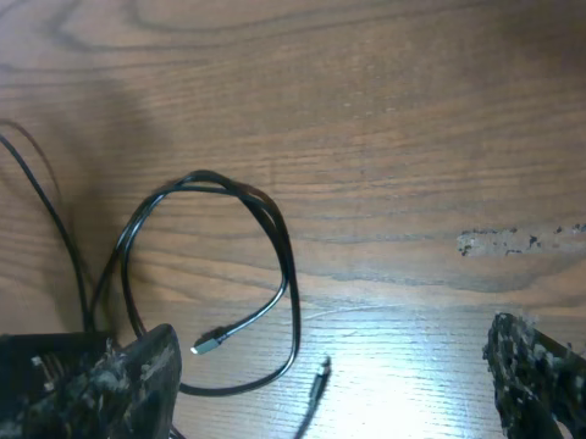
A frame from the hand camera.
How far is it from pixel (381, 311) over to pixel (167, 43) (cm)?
Roughly 26.9cm.

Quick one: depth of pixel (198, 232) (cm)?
Around 32.5cm.

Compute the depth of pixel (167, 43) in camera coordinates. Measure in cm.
Roughly 32.8cm from the viewpoint.

